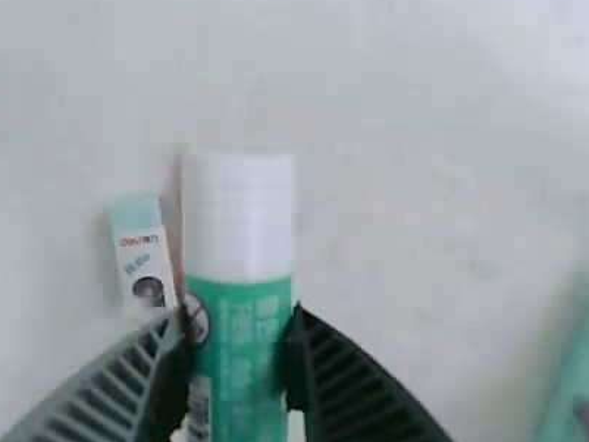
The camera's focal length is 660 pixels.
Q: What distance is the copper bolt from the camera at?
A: I can't find the copper bolt in this picture.
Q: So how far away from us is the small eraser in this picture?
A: Around 21.0 centimetres.
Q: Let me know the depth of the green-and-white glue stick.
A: It's about 12.7 centimetres away.
